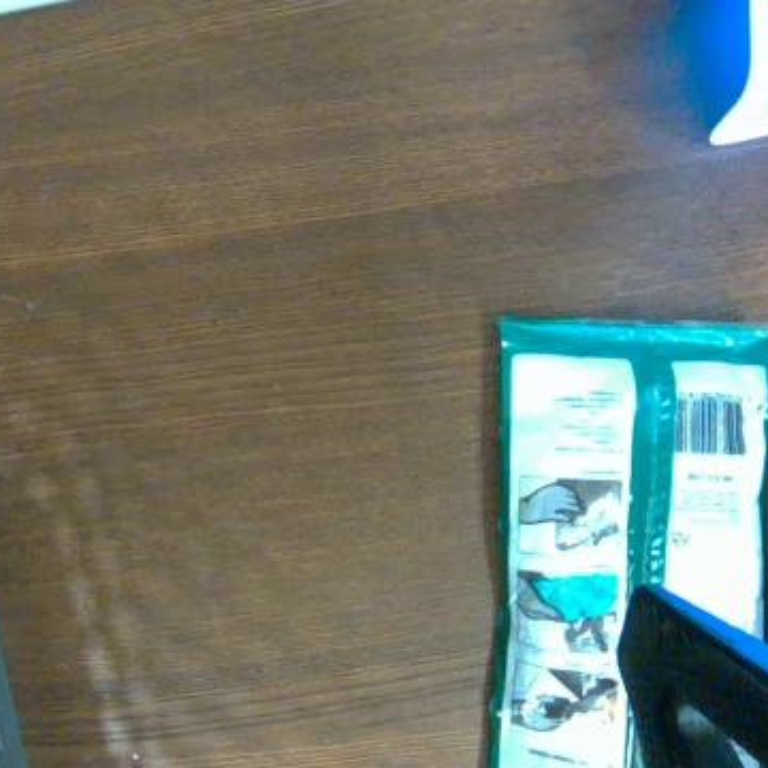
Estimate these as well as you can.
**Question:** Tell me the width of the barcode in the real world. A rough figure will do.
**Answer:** A gripper closing on the barcode needs an opening of about 3 centimetres.

